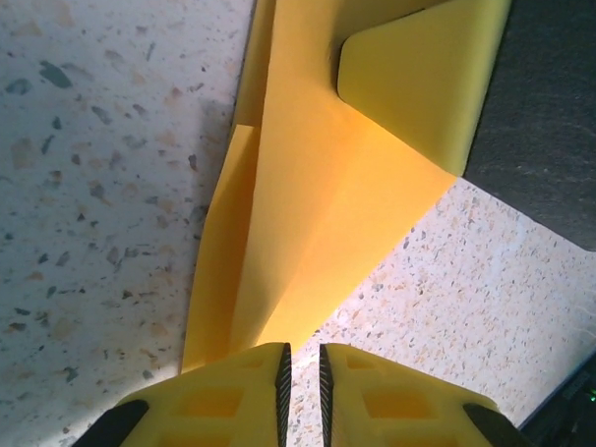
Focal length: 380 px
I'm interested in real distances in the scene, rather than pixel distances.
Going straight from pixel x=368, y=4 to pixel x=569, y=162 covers 6 cm.
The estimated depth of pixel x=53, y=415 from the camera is 8 cm.
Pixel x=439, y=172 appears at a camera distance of 14 cm.
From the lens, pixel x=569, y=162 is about 7 cm away.
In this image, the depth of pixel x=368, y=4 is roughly 10 cm.
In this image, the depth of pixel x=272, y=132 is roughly 9 cm.
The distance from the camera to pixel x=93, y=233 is 8 cm.
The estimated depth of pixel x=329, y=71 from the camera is 10 cm.
